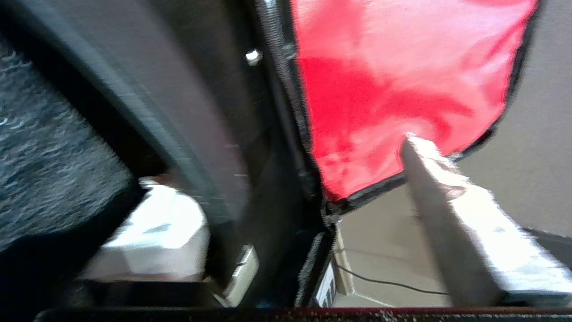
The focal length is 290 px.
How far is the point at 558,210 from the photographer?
32.2 cm

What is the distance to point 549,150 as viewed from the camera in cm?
28.0

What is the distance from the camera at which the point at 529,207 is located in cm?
33.7

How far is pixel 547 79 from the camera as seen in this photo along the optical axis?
240 millimetres

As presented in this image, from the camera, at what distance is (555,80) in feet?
0.779

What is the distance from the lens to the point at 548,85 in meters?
0.242

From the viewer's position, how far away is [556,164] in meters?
0.287
